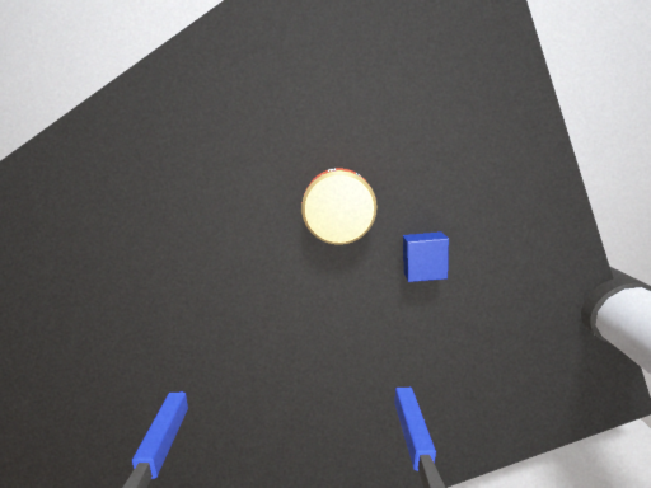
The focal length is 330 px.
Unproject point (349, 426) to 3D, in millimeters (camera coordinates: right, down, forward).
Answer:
(37, 288, 516)

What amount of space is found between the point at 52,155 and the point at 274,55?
28.6cm

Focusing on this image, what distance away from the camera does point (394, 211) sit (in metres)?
0.40

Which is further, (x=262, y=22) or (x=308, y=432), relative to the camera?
(x=308, y=432)

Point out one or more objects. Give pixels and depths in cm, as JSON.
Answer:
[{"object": "can", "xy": [338, 206], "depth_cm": 36.6}, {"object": "block", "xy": [425, 257], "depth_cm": 39.1}]

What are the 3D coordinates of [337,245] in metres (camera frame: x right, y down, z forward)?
(0.015, 0.002, 0.418)

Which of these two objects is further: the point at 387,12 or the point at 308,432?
the point at 308,432

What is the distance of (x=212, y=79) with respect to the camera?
35.7 centimetres

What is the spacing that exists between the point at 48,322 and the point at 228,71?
42.4 centimetres

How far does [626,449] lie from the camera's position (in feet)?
1.83

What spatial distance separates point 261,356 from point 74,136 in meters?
0.36

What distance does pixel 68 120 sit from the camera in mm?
373

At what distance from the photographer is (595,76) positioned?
0.97m

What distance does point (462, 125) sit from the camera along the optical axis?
0.37m

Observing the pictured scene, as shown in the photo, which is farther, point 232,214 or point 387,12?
point 232,214

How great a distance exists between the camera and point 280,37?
1.127 ft

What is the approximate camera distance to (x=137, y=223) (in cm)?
41.2

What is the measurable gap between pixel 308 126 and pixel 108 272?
0.33 m
